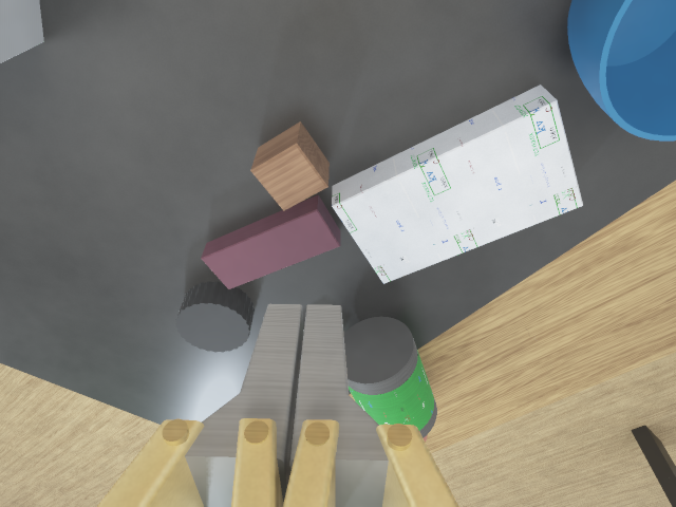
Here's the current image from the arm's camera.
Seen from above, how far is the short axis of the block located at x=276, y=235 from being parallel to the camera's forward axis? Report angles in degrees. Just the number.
26

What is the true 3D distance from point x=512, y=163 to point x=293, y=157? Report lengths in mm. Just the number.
125

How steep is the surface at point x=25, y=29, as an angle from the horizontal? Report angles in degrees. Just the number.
90

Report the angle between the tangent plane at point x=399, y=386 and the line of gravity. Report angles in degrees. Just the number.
62

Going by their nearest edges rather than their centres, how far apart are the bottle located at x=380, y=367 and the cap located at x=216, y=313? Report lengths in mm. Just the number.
70

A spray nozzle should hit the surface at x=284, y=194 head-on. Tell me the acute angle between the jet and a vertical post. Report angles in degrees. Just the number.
0

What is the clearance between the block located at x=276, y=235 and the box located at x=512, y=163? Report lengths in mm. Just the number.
11

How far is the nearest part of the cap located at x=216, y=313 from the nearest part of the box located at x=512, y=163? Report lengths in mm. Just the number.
109

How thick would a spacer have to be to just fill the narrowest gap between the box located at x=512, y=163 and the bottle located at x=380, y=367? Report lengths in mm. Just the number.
57

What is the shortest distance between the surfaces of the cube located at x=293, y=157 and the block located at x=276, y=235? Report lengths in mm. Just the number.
15

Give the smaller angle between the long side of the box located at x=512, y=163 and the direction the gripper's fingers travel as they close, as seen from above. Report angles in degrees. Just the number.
29

